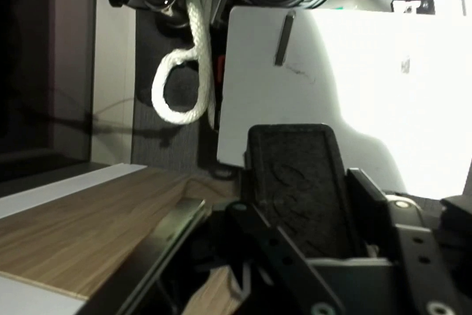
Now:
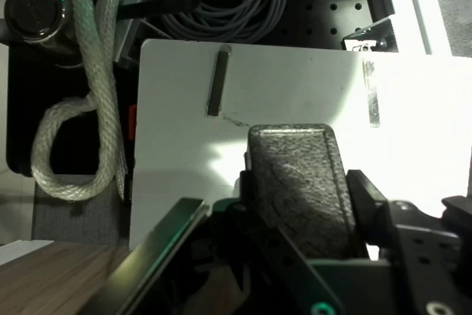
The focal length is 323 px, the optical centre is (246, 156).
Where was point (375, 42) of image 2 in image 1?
[419, 3]
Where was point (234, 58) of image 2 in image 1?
[297, 21]
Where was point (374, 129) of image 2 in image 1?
[404, 79]
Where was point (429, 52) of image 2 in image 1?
[464, 13]
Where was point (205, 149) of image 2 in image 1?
[273, 91]
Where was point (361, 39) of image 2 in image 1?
[408, 0]
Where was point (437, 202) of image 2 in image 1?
[450, 138]
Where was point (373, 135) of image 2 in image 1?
[403, 83]
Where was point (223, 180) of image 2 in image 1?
[284, 113]
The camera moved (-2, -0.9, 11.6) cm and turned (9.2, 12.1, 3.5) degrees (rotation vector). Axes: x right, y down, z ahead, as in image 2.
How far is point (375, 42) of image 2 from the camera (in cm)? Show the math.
Match in image 1: (419, 3)
Lens distortion: small
With the camera's turn undone = (419, 3) rotated by (-9.2, -12.1, -3.5) degrees = (325, 65)
Disparity in x = 325 - 375 = -50 px
Pixels from centre = 325 - 246 = 79 px
Depth = (focal length · move right - pixels from centre · move ahead) / disparity = (323 · (-2) - 79 · 11.6) / (-50) = (-646 - 916.4) / (-50) = -1562.4 / (-50) = 31.2 cm
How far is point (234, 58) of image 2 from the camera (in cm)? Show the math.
Match in image 1: (297, 21)
Lens distortion: small
With the camera's turn undone = (297, 21) rotated by (-9.2, -12.1, -3.5) degrees = (221, 79)
Disparity in y = 79 - 58 = 21 px
Pixels from centre = 79 - 156 = -77 px
Depth = (focal length · move down - pixels from centre · move ahead) / disparity = (323 · (-0.9) - (-77) · 11.6) / 21 = (-290.7 - (-893.2)) / 21 = 602.5 / 21 = 28.7 cm
